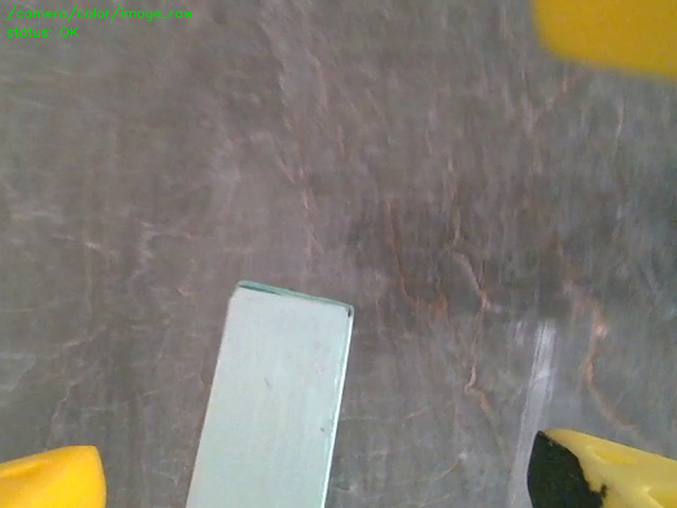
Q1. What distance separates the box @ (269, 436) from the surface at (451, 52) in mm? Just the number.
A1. 272

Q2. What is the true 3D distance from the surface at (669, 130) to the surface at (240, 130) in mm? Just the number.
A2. 268

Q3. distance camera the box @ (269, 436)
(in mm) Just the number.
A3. 158

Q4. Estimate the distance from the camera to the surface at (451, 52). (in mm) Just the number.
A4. 333

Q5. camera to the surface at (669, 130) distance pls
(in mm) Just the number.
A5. 333

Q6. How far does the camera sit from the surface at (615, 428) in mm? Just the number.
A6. 276

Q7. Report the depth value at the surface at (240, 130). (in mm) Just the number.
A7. 302

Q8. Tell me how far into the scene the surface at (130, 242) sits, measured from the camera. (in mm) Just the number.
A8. 276

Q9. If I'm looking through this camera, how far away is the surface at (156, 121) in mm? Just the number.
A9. 298

